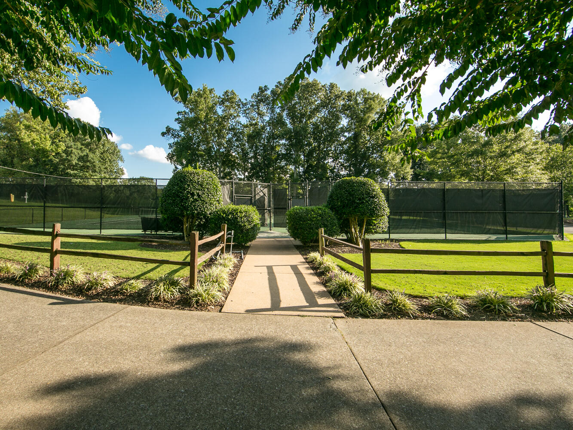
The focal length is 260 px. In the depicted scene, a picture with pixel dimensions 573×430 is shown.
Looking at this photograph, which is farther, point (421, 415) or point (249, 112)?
point (249, 112)

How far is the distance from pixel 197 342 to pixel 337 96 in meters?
26.4

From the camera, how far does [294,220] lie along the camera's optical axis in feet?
28.4

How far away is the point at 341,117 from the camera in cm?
2508

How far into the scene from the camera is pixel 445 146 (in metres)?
22.3

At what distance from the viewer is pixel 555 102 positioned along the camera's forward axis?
2217 mm

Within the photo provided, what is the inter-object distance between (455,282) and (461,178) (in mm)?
18442

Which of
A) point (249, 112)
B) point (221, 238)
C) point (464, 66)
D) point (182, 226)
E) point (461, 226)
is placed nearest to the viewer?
point (464, 66)

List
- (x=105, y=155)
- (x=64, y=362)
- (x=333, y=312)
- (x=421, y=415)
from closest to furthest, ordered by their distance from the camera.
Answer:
(x=421, y=415), (x=64, y=362), (x=333, y=312), (x=105, y=155)

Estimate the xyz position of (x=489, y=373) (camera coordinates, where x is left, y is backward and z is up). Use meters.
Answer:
(-1.71, -2.30, -1.34)

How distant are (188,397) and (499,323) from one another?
3693 mm

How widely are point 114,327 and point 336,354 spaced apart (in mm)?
2501

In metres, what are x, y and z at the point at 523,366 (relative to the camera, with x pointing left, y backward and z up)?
(-2.10, -2.43, -1.34)

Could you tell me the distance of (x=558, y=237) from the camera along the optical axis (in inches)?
457

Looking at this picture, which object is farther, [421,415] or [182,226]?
[182,226]

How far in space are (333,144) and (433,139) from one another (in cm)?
2284

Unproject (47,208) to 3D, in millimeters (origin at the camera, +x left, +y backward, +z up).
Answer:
(10237, -10624, 269)

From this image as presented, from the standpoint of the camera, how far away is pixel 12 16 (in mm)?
3009

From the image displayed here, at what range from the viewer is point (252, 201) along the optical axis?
500 inches

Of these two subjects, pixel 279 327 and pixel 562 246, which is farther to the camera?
pixel 562 246

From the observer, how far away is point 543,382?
86.7 inches

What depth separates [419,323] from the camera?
3.33m

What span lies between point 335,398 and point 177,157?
27427 mm
